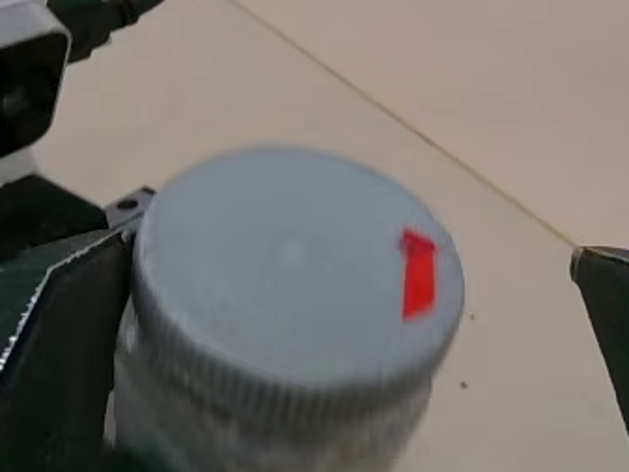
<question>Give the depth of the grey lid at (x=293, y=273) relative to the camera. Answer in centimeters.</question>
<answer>The camera sees the grey lid at (x=293, y=273) at a depth of 9.8 centimeters.</answer>
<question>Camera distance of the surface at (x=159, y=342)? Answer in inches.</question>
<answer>The distance from the camera to the surface at (x=159, y=342) is 3.7 inches.</answer>
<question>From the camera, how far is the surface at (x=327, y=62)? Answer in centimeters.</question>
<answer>The surface at (x=327, y=62) has a depth from the camera of 48.4 centimeters.</answer>
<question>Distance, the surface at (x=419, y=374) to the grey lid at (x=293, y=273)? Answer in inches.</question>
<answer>The real-world distance between the surface at (x=419, y=374) and the grey lid at (x=293, y=273) is approximately 0.8 inches.</answer>
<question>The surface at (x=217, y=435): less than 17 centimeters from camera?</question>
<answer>yes</answer>
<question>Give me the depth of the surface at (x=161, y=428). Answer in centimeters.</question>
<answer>The distance from the camera to the surface at (x=161, y=428) is 10.9 centimeters.</answer>
